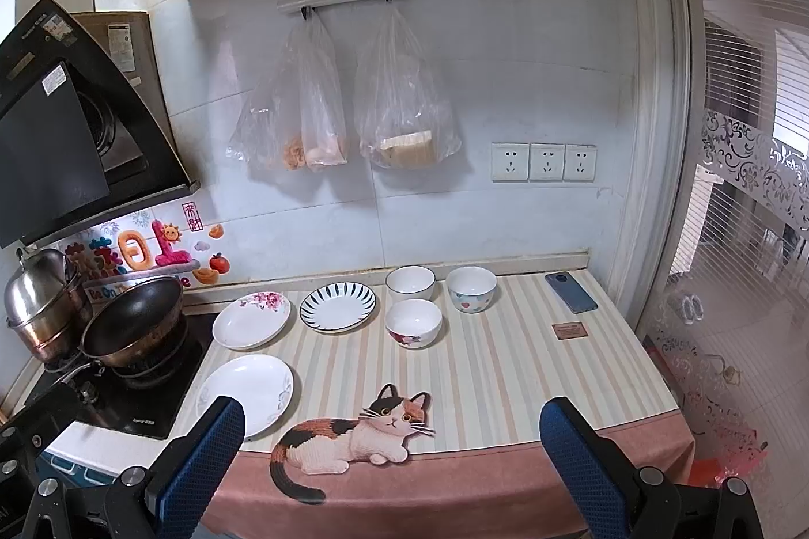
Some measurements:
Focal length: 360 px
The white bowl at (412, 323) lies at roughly 708mm from the camera.
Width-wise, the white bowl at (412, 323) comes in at 108mm.
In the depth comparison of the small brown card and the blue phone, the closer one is the small brown card.
